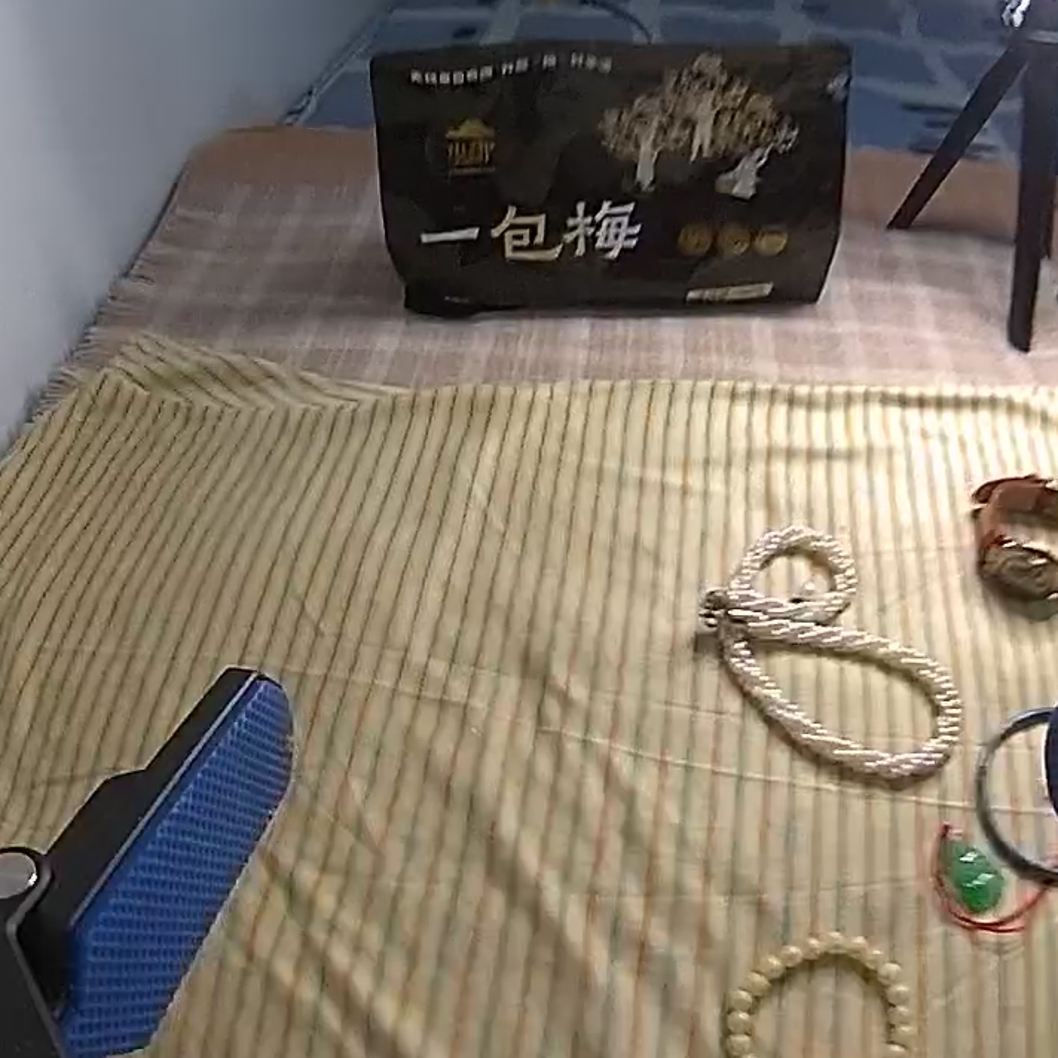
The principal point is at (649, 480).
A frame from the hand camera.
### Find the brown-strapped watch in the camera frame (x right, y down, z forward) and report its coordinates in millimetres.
154, 61, 365

